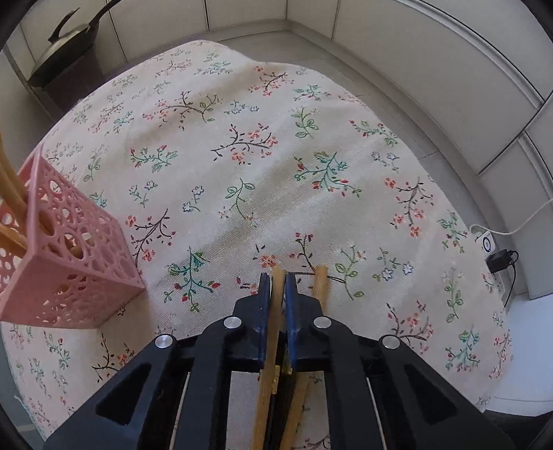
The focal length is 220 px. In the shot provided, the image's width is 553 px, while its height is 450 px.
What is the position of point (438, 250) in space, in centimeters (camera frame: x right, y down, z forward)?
(13.2, 2.1, 14.4)

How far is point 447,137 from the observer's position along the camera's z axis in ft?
1.50

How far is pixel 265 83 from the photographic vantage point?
0.713ft

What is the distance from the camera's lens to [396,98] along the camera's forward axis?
0.59 meters

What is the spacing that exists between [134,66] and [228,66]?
3.042ft

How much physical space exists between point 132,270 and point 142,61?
1.09 m

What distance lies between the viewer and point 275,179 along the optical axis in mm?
164

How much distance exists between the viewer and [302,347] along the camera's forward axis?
0.07 metres

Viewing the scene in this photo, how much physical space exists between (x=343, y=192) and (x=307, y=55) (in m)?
0.90

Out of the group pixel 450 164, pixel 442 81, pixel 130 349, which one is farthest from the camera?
pixel 450 164

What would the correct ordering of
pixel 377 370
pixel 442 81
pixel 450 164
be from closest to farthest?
pixel 377 370 → pixel 442 81 → pixel 450 164

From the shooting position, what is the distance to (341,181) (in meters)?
0.17

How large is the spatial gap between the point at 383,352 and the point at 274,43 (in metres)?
1.14

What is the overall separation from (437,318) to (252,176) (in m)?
0.18

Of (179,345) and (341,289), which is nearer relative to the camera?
(179,345)

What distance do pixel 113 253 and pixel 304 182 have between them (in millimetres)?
146

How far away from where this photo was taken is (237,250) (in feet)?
0.47

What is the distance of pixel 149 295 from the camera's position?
0.430 feet

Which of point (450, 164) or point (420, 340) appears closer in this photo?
point (420, 340)

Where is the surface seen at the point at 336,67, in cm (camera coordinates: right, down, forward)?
(23.7, -62.9, 69.4)

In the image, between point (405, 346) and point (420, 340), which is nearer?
point (405, 346)

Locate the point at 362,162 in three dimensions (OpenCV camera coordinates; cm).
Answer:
(7.3, -5.4, 17.4)

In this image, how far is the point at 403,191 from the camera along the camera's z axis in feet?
0.54
